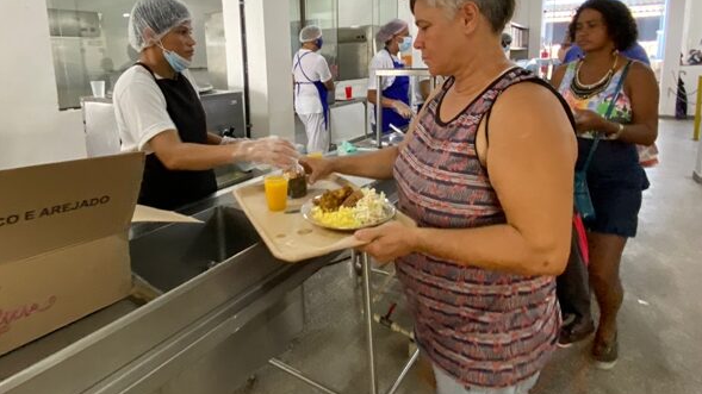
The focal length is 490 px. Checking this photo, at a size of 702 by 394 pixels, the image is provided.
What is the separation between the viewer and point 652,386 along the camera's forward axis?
6.66ft

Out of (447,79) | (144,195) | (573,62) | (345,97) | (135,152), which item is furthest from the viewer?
(345,97)

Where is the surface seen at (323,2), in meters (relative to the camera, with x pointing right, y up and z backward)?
(-0.37, 2.54, -6.44)

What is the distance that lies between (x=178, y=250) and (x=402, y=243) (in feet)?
2.85

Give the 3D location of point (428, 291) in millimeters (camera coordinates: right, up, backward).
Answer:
(175, -215, -1124)

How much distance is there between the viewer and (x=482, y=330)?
3.49 ft

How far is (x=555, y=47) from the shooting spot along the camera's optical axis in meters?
11.9

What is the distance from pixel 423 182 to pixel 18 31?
2550 mm

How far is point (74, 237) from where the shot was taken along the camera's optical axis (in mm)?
836

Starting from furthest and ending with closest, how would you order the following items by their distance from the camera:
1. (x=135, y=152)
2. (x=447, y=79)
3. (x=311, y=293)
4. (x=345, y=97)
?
(x=345, y=97) > (x=311, y=293) > (x=447, y=79) > (x=135, y=152)

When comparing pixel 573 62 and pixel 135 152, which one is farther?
pixel 573 62

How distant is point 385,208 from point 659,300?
2.25m

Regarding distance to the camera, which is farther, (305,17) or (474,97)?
(305,17)

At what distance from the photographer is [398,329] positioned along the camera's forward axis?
2.13m

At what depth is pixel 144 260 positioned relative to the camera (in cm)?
141

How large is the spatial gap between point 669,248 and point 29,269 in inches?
147

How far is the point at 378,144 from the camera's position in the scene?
2.62 metres

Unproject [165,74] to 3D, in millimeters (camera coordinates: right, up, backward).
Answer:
(-639, 421, -1661)

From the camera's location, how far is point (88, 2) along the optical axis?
4092mm

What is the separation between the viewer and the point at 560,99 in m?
1.00

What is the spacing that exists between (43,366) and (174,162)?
0.85 metres

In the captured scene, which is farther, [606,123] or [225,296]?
[606,123]

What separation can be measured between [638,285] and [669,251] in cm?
66
